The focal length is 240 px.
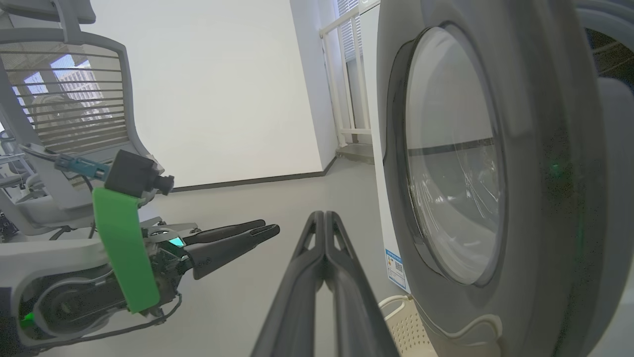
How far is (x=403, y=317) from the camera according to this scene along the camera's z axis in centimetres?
50.0
